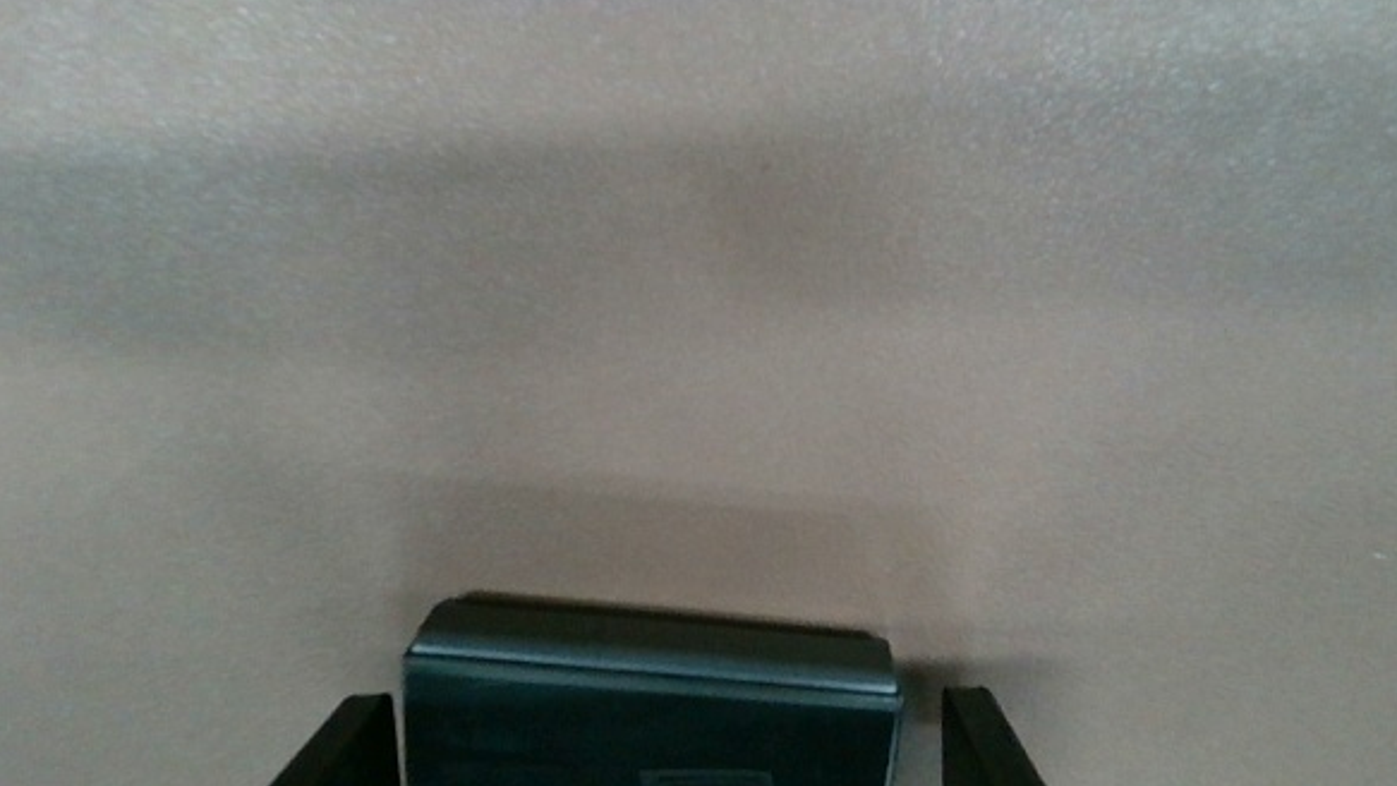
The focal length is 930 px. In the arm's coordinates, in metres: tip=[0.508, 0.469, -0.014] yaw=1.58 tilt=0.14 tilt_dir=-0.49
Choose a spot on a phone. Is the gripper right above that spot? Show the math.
Phone: at (650, 775)
Where the gripper would land: (671, 707)
Offset right in the image ≈ 0.001 m
Offset up in the image ≈ 0.010 m, ignoring height (the point only appears below the landing spot because of the viewpoint)
Image right, in the arm's axes = (cos(yaw), sin(yaw)) = (cos(1.58), sin(1.58)) = (-0.009, 1.000)
Image up, in the arm's axes = (-sin(yaw), cos(yaw)) = (-1.000, -0.009)
Move = offset right × image right + offset up × image up = 0.001 × (-0.009, 1.000) + 0.010 × (-1.000, -0.009) = (-0.010, 0.001) m
Target = tip + move = (0.508, 0.469) + (-0.010, 0.001) = (0.498, 0.470) m
Distance to move = √((-0.010)² + 0.001²) = 0.010 m
Lined up (within 0.02 m)? 0.010 < 0.02, so yes
